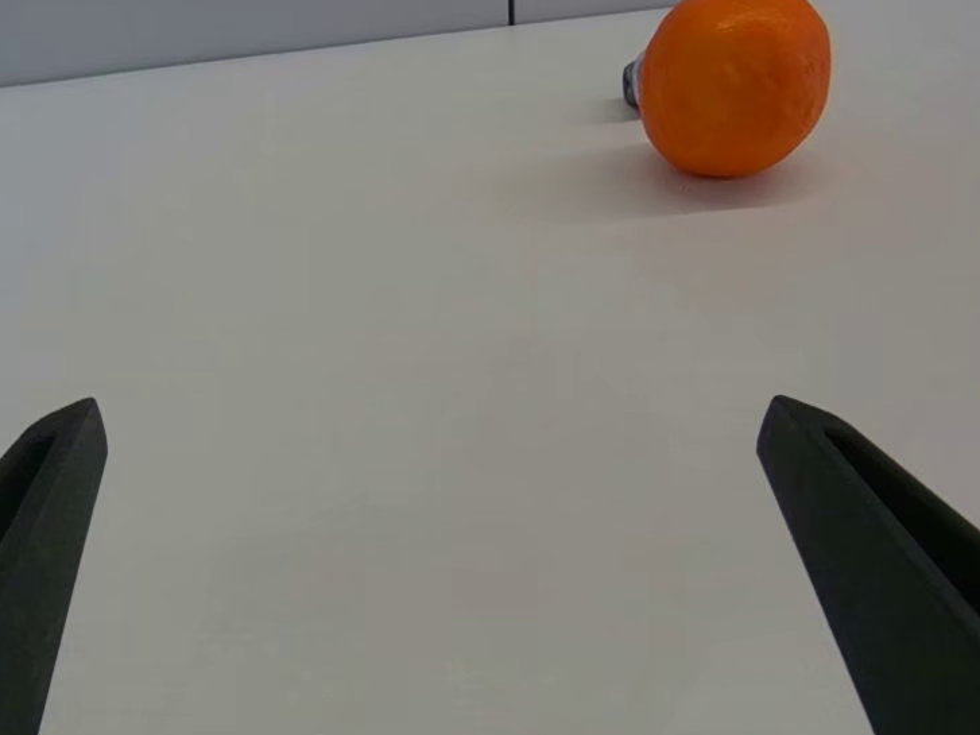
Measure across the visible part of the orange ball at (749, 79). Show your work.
Physical size ≈ 7.2 cm
Opposite edges: (639, 79), (829, 79)
Size in the image = 829 - 639 = 190 px
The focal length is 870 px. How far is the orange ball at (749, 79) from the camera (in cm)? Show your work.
Distance = focal length × physical size / size in the image = 870 × 7.2 / 190 = 33.0 cm
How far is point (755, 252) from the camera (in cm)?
33.6
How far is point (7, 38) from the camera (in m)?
0.58
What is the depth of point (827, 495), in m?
0.10
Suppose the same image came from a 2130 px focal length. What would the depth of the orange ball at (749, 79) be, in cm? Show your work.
Distance = focal length × physical size / size in the image = 2130 × 7.2 / 190 = 80.7 cm
